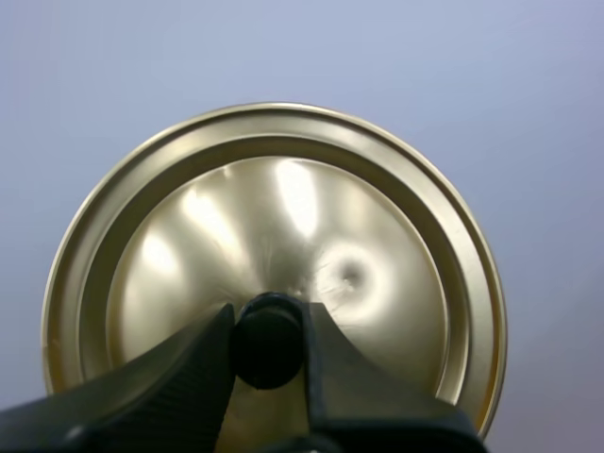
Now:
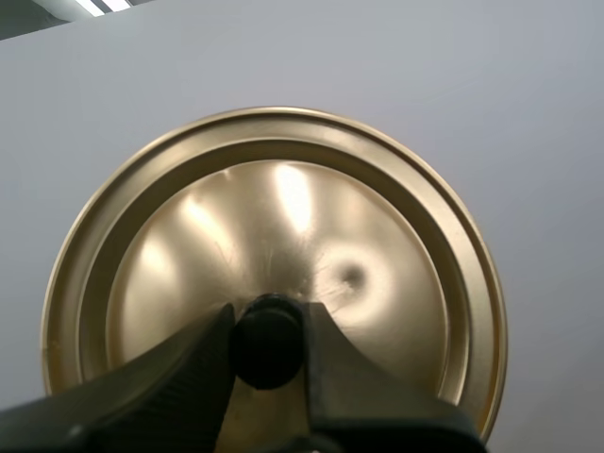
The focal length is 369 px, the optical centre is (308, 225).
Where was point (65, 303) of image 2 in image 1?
moved
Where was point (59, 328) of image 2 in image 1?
moved
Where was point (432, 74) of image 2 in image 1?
[422, 19]
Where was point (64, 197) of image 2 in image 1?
[17, 147]
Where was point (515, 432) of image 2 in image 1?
hidden
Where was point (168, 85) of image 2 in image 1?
[131, 23]
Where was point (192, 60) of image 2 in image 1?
out of view
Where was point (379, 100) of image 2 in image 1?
[365, 47]
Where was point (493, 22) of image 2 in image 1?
out of view
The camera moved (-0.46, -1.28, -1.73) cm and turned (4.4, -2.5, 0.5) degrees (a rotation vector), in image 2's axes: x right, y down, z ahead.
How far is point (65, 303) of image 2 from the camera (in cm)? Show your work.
In image 1: it moved, so can't triangulate
Depth ~ 13.5 cm
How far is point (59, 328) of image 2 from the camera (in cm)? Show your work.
In image 1: it moved, so can't triangulate
Depth ~ 13.4 cm
